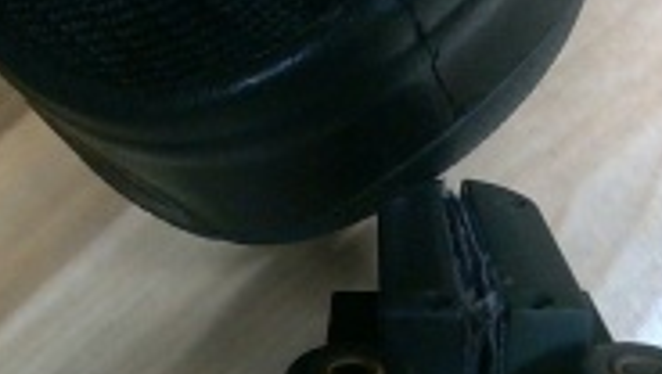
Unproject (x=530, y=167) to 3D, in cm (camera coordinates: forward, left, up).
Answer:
(12.5, -3.3, 0.3)

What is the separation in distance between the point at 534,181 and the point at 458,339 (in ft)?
0.181

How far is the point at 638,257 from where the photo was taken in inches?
4.71

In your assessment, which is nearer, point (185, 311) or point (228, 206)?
point (228, 206)

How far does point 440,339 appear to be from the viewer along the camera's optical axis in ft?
0.250

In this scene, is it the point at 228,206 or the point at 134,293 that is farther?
the point at 134,293

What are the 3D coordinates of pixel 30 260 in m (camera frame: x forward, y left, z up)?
(0.134, 0.050, -0.013)

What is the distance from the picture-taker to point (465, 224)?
0.302ft

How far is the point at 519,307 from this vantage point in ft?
0.250

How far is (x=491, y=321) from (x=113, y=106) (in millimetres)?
50

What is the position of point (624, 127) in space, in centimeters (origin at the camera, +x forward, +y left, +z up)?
(12.4, -4.8, 1.0)

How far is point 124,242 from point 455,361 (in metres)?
0.075

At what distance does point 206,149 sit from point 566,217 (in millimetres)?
60

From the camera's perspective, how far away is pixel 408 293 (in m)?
0.078

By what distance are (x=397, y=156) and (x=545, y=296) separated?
0.077 ft

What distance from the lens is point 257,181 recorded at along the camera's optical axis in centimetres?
10.3

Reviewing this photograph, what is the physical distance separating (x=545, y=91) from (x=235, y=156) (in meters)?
0.057

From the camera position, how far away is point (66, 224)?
135mm

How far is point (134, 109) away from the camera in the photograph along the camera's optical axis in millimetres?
93

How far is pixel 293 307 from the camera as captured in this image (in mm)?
127
